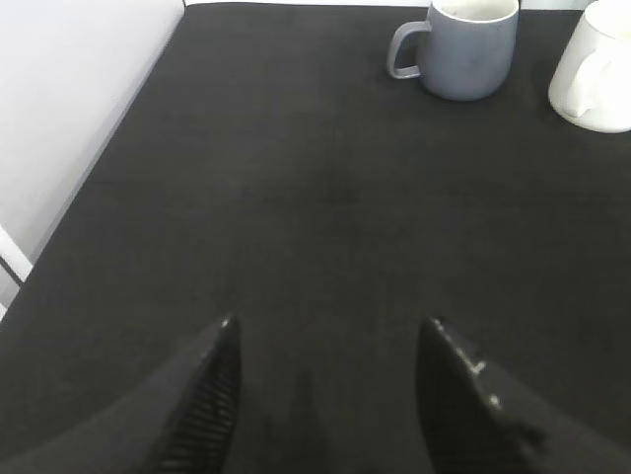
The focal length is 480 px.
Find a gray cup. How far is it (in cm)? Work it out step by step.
Position in the image: (461, 44)
Edge pixels: (388, 50), (513, 50)
Size in pixels = 513 - 388 = 125 px
Actual size ~ 11.2 cm
Distance from the camera = focal length * actual size / size in pixels = 480 * 11.2 / 125 = 43.0 cm
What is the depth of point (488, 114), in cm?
45.9
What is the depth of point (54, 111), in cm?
42.6
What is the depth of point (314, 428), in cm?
27.5
